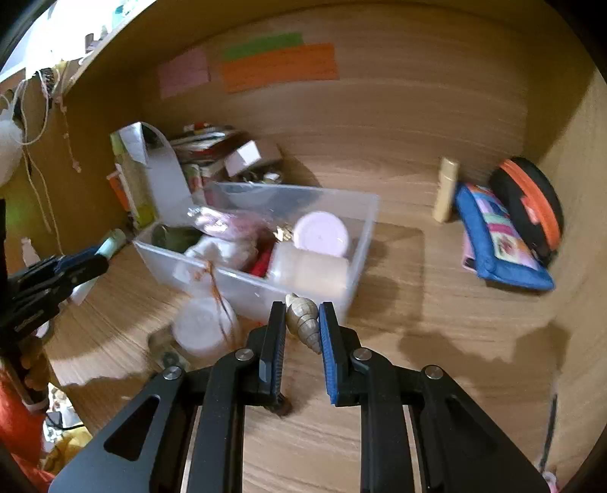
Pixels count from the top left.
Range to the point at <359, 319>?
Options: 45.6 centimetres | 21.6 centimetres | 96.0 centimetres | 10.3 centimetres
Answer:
21.6 centimetres
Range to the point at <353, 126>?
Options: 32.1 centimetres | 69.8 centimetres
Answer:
32.1 centimetres
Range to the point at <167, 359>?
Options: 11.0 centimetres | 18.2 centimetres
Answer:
18.2 centimetres
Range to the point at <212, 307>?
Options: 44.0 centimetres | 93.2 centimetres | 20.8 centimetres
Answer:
20.8 centimetres
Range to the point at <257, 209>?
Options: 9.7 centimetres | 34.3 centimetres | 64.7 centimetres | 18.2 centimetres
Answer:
34.3 centimetres
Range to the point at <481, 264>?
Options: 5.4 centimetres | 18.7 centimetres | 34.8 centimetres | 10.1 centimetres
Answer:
18.7 centimetres
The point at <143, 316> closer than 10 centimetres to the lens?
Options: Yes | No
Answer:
No
